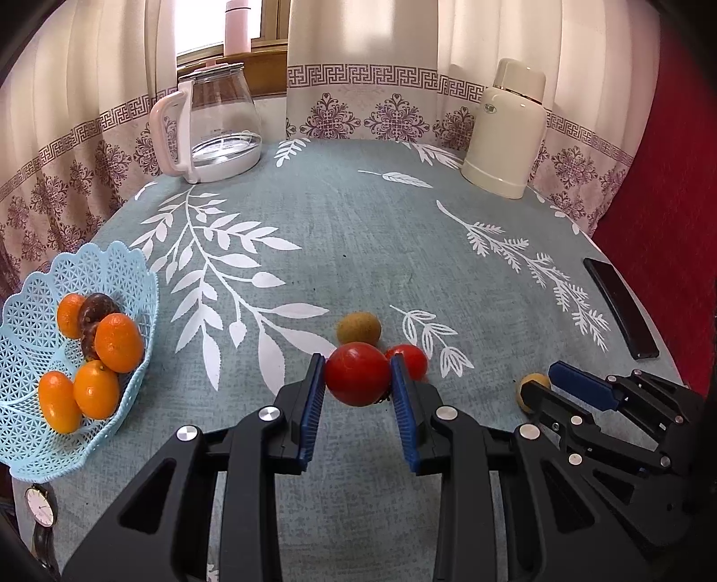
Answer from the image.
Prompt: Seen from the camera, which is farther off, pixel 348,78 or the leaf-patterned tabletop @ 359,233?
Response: pixel 348,78

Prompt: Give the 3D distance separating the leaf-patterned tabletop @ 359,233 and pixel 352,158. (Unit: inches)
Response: about 8.9 in

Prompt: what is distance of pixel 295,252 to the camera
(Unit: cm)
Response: about 25.3 cm

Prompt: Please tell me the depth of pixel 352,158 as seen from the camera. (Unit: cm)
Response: about 43.1 cm

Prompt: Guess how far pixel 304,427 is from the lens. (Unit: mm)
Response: about 77 mm

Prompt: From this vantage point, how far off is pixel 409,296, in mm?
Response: about 225 mm

